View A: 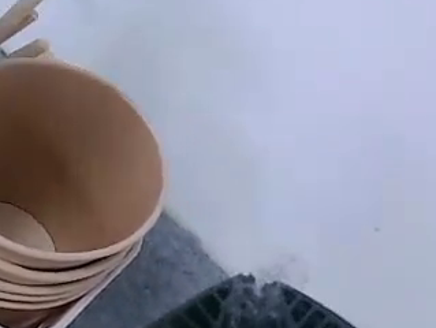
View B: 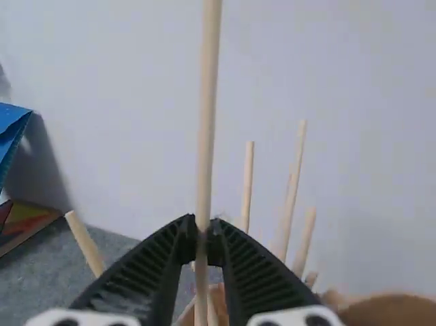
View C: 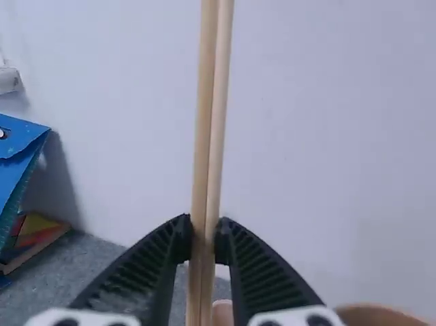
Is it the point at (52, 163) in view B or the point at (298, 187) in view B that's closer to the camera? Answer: The point at (298, 187) in view B
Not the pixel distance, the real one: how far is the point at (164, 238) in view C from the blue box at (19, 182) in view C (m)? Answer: Approx. 0.406 m
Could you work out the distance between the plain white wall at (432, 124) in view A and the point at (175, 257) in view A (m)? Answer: Approx. 0.218 m
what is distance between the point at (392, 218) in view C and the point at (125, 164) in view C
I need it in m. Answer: Approx. 0.332 m
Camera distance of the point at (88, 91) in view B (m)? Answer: Approx. 0.376 m
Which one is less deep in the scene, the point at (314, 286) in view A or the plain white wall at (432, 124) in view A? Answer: The plain white wall at (432, 124) in view A
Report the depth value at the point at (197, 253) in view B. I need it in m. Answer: Approx. 0.126 m
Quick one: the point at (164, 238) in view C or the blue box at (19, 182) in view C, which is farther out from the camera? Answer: The blue box at (19, 182) in view C
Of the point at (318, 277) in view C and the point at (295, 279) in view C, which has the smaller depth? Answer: The point at (295, 279) in view C
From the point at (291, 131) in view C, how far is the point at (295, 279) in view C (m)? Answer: Approx. 0.233 m
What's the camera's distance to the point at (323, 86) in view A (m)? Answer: Approx. 0.382 m
